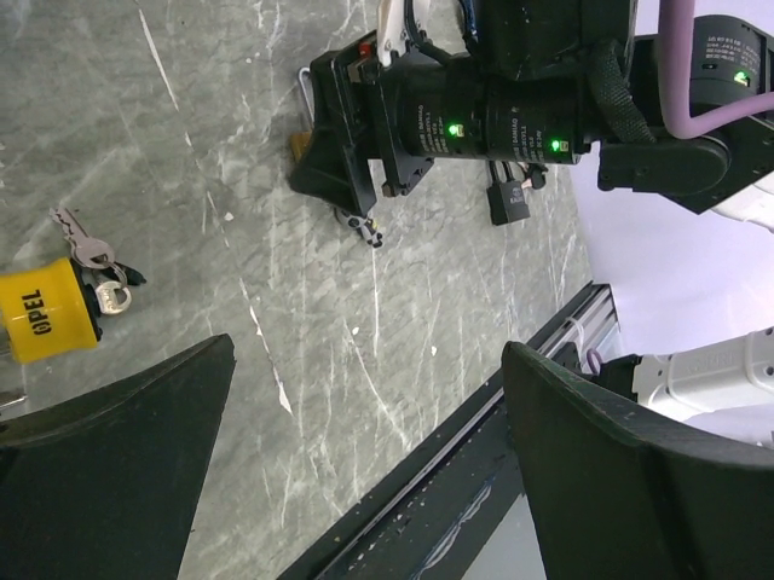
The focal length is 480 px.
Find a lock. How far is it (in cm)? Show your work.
Pixel: (50, 311)
Edge pixels: (35, 269), (55, 354)
Size in the image = √((55 − 35)² + (354 − 269)²) = 87 px
Real size ≈ 4.3 cm
Depth = focal length × real size ÷ size in the image = 480 × 4.3 ÷ 87 = 23.7 cm
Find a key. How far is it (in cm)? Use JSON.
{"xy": [92, 253], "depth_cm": 25.0}
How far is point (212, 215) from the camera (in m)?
0.323
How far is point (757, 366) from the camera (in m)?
0.401
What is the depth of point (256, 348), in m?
0.341
